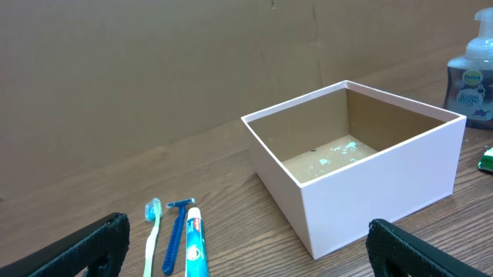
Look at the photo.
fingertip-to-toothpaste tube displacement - left by 6.4 centimeters, down by 16.7 centimeters and forward by 16.0 centimeters
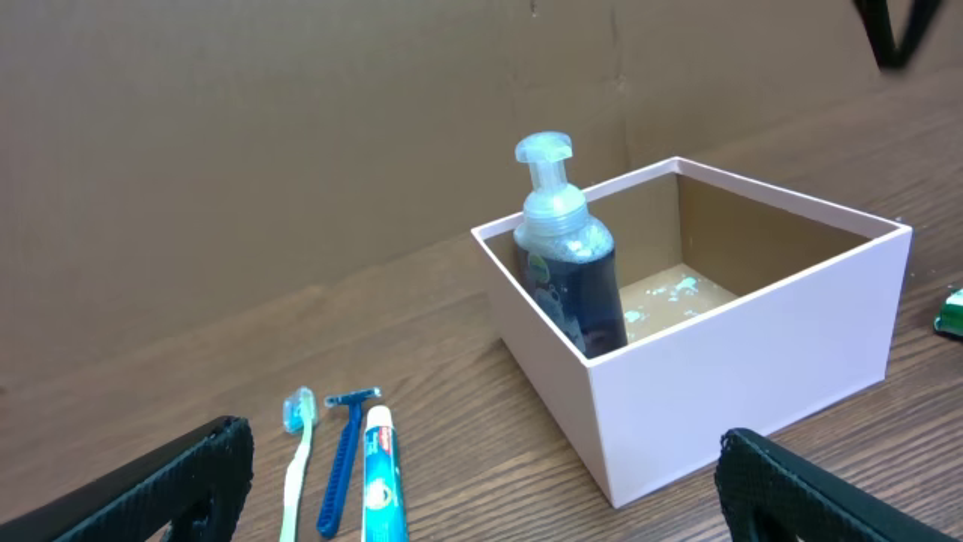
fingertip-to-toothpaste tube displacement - left by 5.6 centimeters, down by 17.0 centimeters and forward by 11.1 centimeters
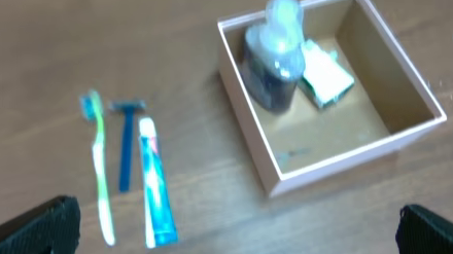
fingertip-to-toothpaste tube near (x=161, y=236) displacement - left by 8.5 centimeters, down by 23.2 centimeters and forward by 19.5 centimeters
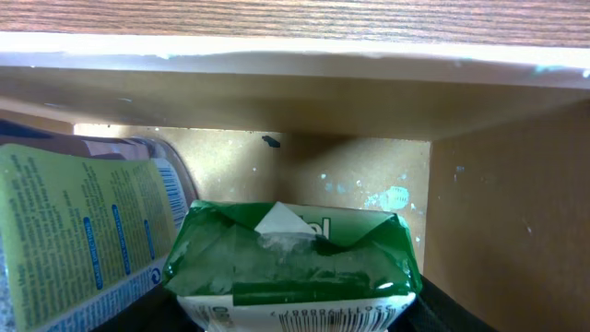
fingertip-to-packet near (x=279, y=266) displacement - left by 0.2 centimeters, up by 2.4 centimeters and back by 2.2 centimeters
